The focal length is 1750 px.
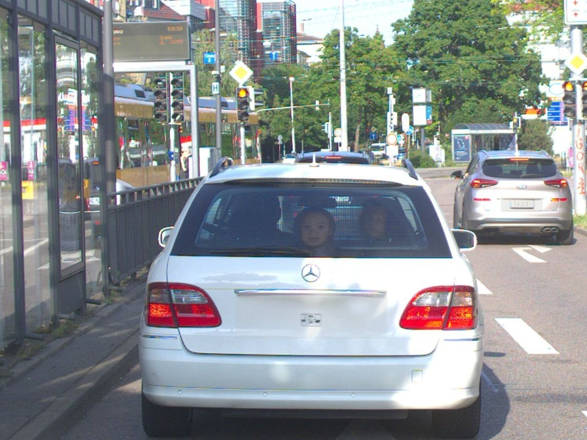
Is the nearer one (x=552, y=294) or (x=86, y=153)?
(x=86, y=153)

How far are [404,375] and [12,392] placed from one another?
9.88ft

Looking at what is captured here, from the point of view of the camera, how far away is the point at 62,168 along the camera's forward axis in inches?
511

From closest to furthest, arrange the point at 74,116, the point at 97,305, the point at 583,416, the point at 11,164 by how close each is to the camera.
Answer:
the point at 583,416 < the point at 11,164 < the point at 74,116 < the point at 97,305

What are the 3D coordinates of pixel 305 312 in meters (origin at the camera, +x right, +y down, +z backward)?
(0.06, 0.43, -8.21)

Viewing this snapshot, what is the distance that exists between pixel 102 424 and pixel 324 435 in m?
1.70

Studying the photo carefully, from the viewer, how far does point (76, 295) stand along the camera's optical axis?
1336 centimetres

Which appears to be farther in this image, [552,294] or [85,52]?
[552,294]

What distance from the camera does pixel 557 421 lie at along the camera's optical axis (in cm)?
1012

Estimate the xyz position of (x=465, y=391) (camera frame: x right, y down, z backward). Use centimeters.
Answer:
(80, 80, -816)

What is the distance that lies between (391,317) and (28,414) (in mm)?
2345

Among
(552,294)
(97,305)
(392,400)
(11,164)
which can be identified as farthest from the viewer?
(552,294)

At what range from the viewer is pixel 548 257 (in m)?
26.1

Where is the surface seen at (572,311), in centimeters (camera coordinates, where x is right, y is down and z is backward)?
(277, 90, -1722)

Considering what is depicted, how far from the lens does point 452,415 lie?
817cm

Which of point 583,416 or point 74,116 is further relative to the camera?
point 74,116

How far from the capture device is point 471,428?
897 cm

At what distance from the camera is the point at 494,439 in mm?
9342

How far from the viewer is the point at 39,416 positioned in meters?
9.42

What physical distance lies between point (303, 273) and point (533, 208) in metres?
21.4

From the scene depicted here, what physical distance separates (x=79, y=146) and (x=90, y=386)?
338 cm

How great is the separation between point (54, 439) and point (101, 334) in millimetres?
4668

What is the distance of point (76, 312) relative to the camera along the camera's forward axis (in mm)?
13123
